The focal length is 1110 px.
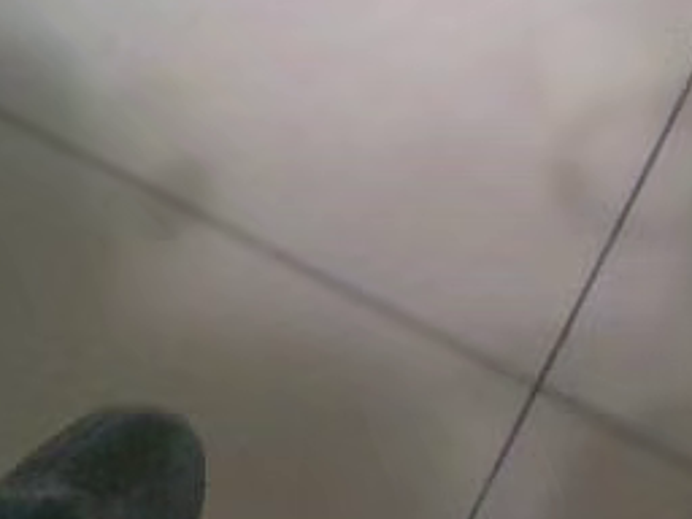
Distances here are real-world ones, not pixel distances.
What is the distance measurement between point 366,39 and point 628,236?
0.206m

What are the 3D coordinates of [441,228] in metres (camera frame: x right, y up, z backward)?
(0.059, 0.018, -0.674)

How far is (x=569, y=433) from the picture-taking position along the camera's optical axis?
2.121ft

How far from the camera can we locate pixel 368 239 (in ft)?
2.223

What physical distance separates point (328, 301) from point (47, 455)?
1.924 feet

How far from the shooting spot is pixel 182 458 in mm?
95

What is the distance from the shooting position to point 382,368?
663mm

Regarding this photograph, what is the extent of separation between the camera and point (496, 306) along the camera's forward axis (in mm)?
659

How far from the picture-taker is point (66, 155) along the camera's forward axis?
73.1cm

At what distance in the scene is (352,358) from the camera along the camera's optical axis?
0.665 m

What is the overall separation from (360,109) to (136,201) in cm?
15.2

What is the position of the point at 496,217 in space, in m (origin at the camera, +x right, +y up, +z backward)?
(0.092, 0.025, -0.671)

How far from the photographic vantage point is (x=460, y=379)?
65.7cm

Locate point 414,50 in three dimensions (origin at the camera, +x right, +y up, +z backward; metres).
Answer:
(0.044, 0.129, -0.701)

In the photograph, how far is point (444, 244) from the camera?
67.1cm
